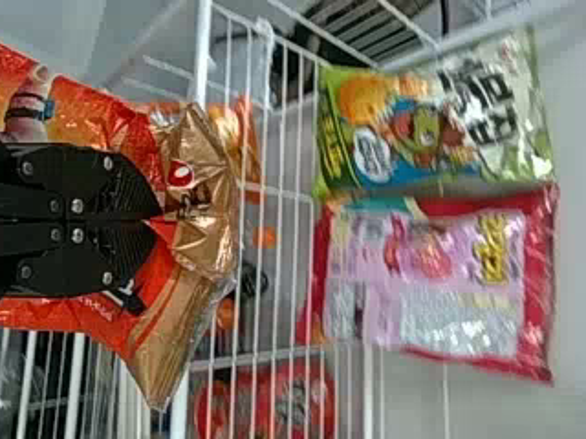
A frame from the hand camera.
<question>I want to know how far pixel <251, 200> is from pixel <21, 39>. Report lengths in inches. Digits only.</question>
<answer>37.5</answer>
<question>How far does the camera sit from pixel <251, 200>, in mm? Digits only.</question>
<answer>596</answer>
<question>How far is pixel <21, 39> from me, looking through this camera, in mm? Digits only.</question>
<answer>1060</answer>
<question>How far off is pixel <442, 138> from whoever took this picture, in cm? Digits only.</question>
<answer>37.7</answer>
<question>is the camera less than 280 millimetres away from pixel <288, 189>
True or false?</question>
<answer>false</answer>
